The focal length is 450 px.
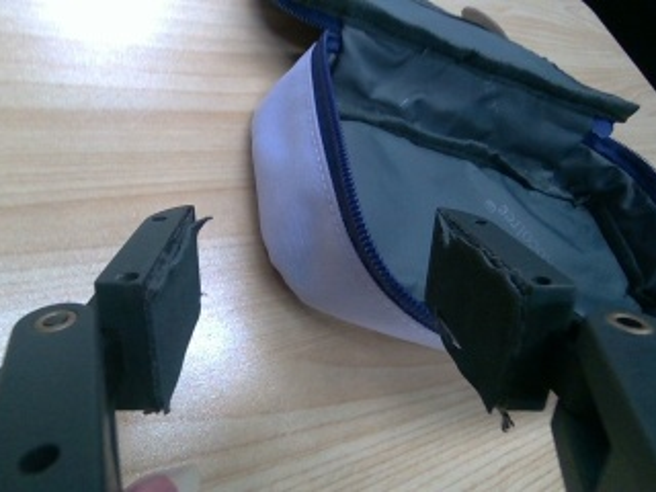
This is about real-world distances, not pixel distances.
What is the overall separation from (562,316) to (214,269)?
99 mm

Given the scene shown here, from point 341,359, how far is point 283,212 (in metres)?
0.05

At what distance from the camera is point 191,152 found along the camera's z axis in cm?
15.7

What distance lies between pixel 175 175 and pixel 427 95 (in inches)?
5.15

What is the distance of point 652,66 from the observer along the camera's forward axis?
53.1 centimetres

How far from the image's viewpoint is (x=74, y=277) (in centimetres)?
11.8

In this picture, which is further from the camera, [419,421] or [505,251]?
[419,421]

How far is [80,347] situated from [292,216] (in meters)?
0.08

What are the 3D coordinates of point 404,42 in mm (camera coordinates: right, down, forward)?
(34, -91, 202)

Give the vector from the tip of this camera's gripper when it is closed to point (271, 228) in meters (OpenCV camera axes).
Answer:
(-0.013, -0.001, 0.036)

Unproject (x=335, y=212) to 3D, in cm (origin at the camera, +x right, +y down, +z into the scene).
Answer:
(0.2, -0.9, 12.5)

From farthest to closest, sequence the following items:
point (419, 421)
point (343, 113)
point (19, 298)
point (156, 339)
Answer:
1. point (343, 113)
2. point (419, 421)
3. point (19, 298)
4. point (156, 339)

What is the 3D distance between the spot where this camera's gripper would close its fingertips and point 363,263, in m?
0.02

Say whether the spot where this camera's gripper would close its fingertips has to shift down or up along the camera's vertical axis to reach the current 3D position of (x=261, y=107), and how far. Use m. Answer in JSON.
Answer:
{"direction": "up", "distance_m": 0.049}

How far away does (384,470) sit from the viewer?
5.53 inches

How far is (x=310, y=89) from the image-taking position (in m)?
0.15

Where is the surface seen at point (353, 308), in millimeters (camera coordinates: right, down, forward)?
(7, 19, 134)

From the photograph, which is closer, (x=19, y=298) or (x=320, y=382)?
(x=19, y=298)

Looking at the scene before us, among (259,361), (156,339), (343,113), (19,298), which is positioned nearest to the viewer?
(156,339)

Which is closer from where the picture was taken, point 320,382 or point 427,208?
point 320,382

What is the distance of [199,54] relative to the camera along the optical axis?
7.16 inches

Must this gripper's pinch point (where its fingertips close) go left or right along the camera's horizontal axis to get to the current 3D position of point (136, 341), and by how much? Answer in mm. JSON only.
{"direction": "left", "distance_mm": 27}

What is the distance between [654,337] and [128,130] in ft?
0.49

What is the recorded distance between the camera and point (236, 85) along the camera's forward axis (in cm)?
18.5

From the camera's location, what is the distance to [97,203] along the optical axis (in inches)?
5.14

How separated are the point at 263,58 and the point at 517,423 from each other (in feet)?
0.61

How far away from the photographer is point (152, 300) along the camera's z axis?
7.3 centimetres
